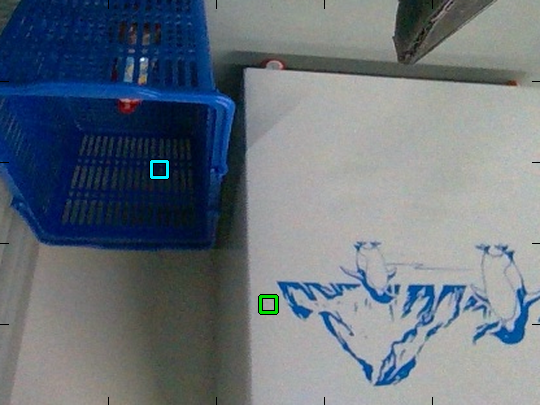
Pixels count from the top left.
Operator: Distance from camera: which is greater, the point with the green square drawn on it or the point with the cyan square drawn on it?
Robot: the point with the cyan square drawn on it
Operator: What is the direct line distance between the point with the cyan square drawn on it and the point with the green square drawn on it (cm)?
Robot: ~43.7 cm
